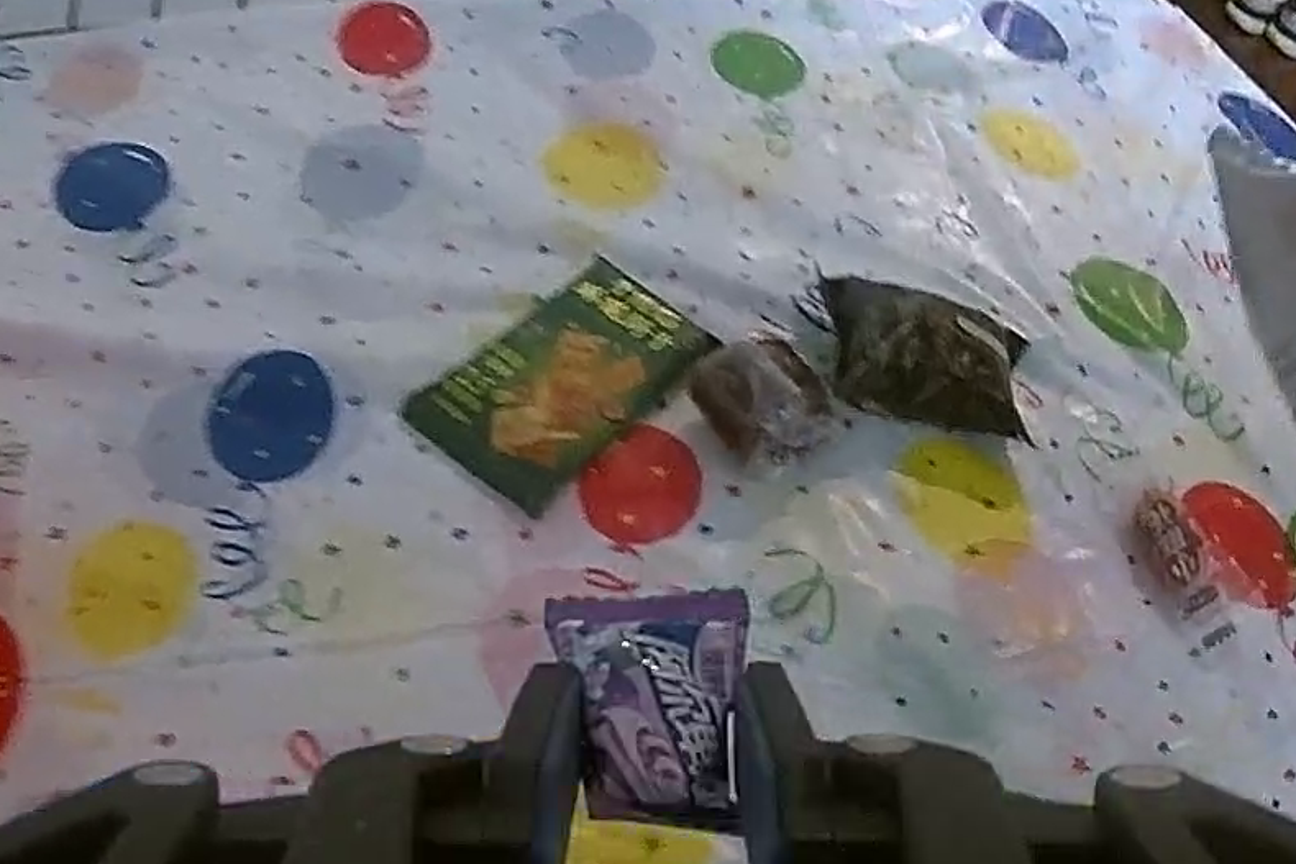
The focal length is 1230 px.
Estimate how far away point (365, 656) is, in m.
0.297
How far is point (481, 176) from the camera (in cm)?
42.3
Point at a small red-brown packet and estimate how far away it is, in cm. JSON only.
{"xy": [1178, 554], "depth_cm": 33.5}
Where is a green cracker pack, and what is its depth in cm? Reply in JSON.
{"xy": [563, 382], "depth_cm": 35.2}
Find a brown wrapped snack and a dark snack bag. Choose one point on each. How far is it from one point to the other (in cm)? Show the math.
Brown wrapped snack: pixel (765, 399), depth ≈ 33.9 cm
Dark snack bag: pixel (921, 358), depth ≈ 35.8 cm
Gap in the image plane ≈ 5.0 cm
Depth gap = 35.8 − 33.9 = 1.9 cm
Straight-line distance = √(gap in the image plane² + depth gap²) = √(5.0² + 1.9²) = 5.3 cm
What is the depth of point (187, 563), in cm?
30.6
